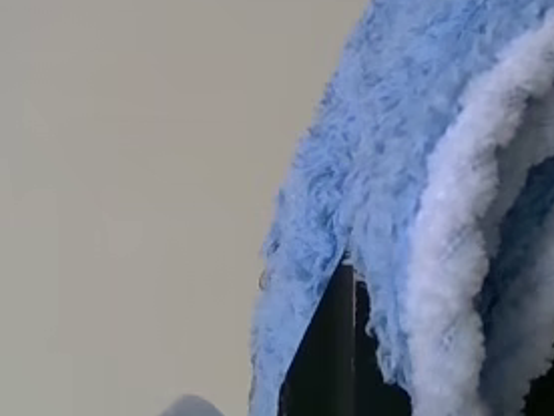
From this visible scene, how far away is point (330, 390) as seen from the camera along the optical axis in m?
0.09

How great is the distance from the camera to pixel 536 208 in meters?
0.09

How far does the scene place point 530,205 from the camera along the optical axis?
8.6 centimetres

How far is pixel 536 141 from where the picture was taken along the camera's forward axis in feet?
0.26

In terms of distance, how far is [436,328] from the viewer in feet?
0.24

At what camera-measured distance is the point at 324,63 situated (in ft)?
1.06

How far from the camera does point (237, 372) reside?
26.9 centimetres

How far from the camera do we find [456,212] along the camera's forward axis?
7.4 centimetres

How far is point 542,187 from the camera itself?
0.283 feet
